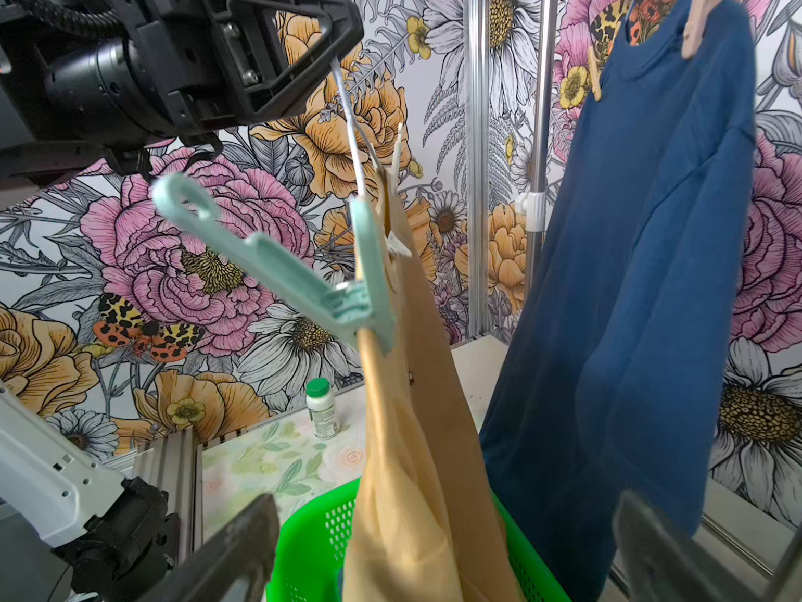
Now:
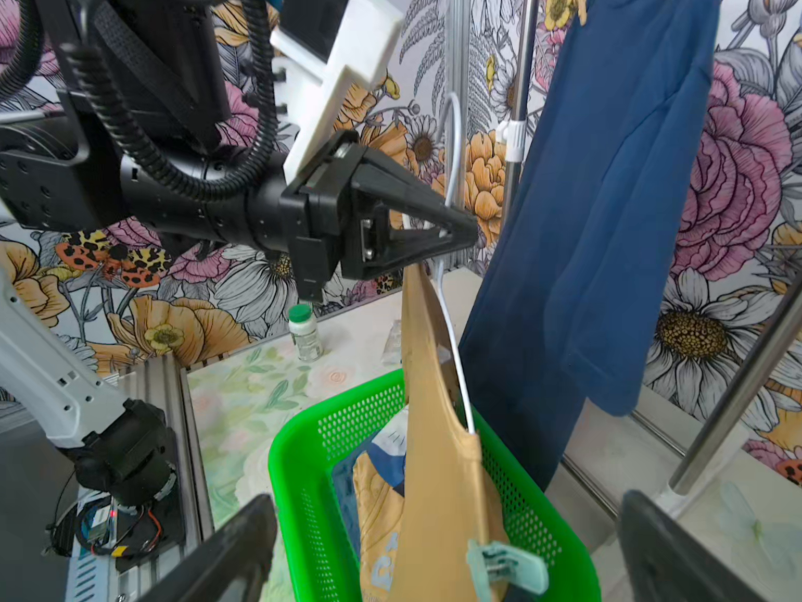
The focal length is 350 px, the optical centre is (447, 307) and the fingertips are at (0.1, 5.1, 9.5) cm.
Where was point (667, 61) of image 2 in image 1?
[698, 124]
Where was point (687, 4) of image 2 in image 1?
[715, 66]
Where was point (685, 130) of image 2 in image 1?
[729, 193]
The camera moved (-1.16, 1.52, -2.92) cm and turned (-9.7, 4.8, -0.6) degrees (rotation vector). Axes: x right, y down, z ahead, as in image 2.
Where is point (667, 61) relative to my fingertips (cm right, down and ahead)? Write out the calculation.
Match in image 1: (698, 124)
Lens distortion: small, but non-square pixels can throw off triangulation
Depth by eye: about 19.4 cm
Right of the camera: about 12.3 cm
Down from the camera: about -12.7 cm
Offset = (right, down, depth) - fingertips = (12.3, -12.7, 19.4) - (0.1, 5.1, 9.5) = (12.2, -17.8, 9.9) cm
If I closed now, would that point be between the fingertips? no
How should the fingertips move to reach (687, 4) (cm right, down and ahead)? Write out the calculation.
Match in image 1: (715, 66)
Lens distortion: small, but non-square pixels can throw off triangulation
Depth by eye: about 18.3 cm
Right of the camera: about 12.6 cm
Down from the camera: about -14.8 cm
Offset = (right, down, depth) - fingertips = (12.6, -14.8, 18.3) - (0.1, 5.1, 9.5) = (12.5, -19.9, 8.8) cm
If I closed now, would that point be between the fingertips? no
